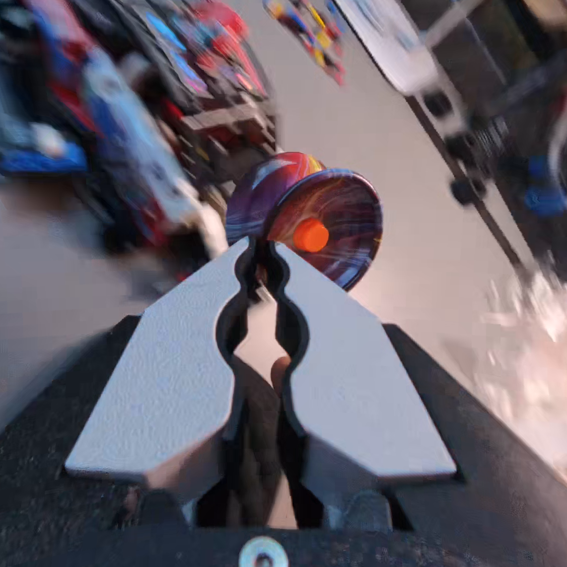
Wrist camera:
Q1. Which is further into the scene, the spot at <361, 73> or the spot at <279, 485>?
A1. the spot at <361, 73>

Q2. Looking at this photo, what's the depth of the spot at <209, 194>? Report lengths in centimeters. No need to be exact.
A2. 22 centimeters

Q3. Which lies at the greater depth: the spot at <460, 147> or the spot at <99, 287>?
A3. the spot at <460, 147>

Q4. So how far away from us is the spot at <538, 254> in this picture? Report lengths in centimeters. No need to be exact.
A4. 58 centimeters

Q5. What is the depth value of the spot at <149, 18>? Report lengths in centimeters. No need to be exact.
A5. 20 centimeters

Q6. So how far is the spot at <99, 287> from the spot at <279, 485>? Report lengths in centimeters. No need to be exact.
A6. 14 centimeters

